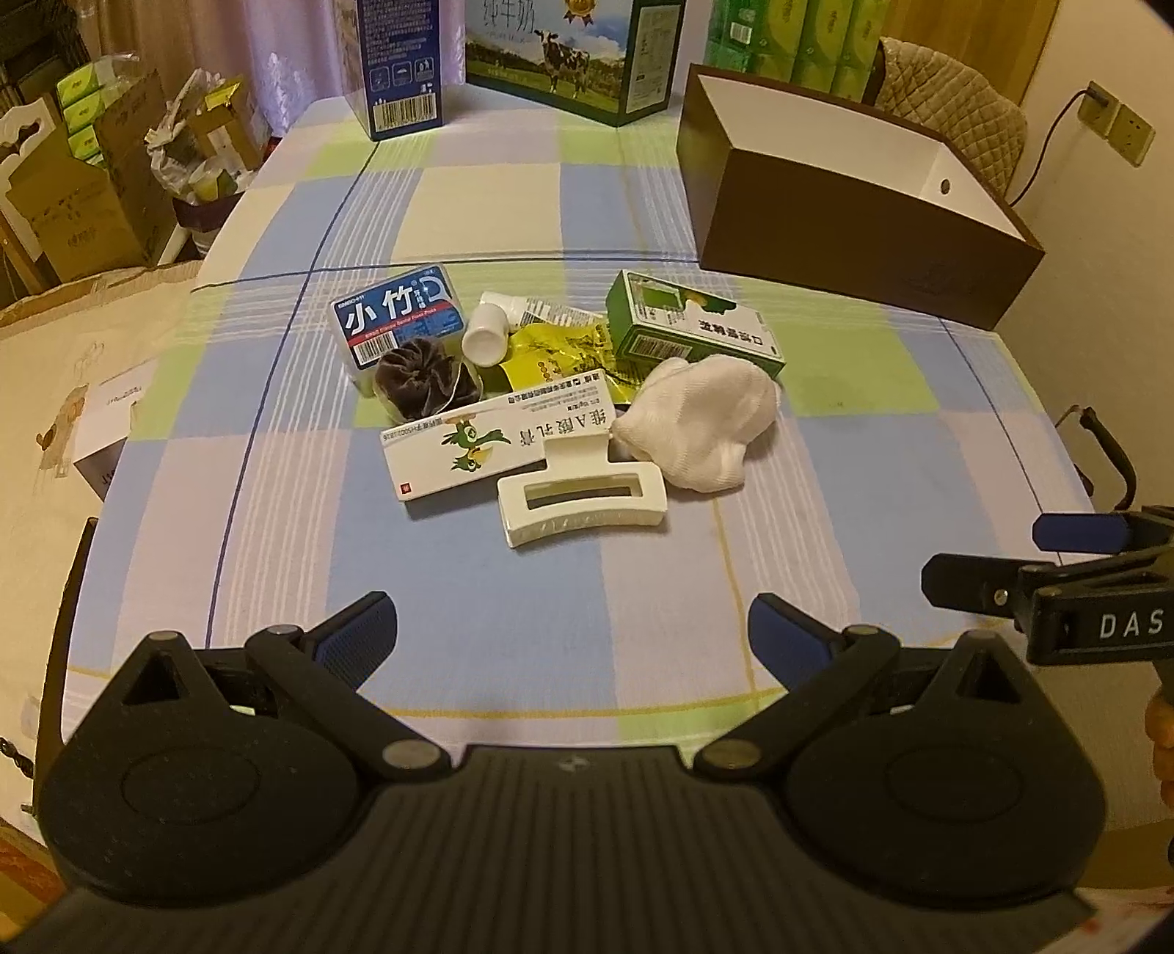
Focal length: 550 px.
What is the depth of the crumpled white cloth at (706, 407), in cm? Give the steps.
Real size ≈ 7.8 cm
Endpoints: (664, 476), (737, 358)
Size in pixels = √((737 - 664)² + (476 - 358)²) = 139 px
Distance = focal length × real size / size in pixels = 550 × 7.8 / 139 = 30.9 cm
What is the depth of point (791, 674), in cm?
11.1
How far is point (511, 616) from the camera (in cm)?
27.2
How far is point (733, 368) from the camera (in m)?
0.291
